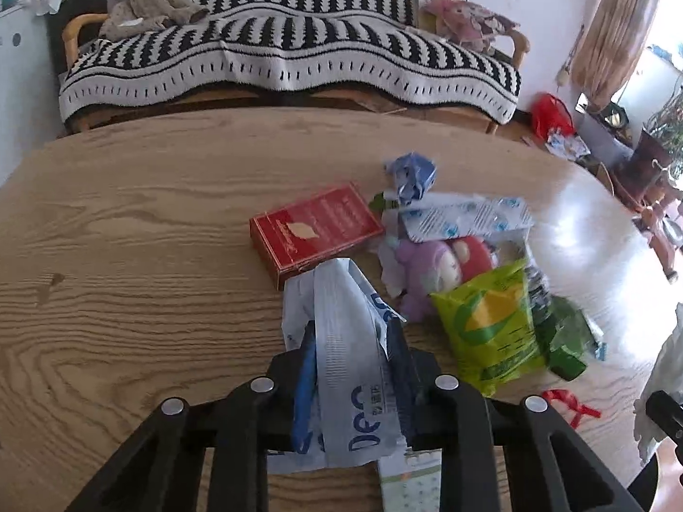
**Compare the depth of the blue wad at pixel (412,173) and the white wrapper at pixel (349,328); which is closer to the camera?**
The nearer to the camera, of the blue wad at pixel (412,173) and the white wrapper at pixel (349,328), is the white wrapper.

**Not the length, the width: how wide is the blue wad at pixel (412,173)? Give it in cm. A rough figure will do.**
In reality, the blue wad at pixel (412,173) is 4 cm wide.

**Which is the closer of the two, the card at pixel (412,502) or the yellow-green bag at pixel (490,328)?**
Between the card at pixel (412,502) and the yellow-green bag at pixel (490,328), the lens is nearest to the card.

**Estimate the camera's range to the red box at pixel (316,231). Give it in cm. A rough figure will do.**
In this image, the depth of the red box at pixel (316,231) is roughly 21 cm.

